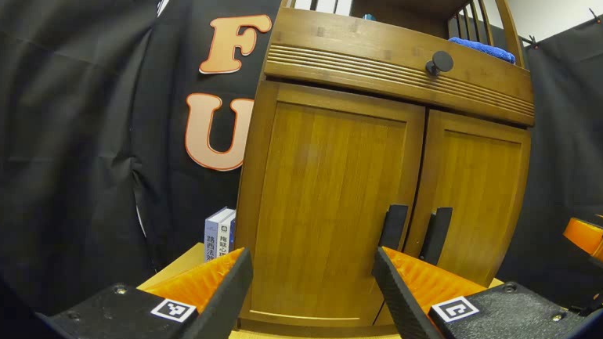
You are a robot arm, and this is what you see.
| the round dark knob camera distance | 297 mm |
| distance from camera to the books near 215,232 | 568 mm |
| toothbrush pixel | Not in this picture |
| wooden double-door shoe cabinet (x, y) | 364,70 |
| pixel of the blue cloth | 482,48 |
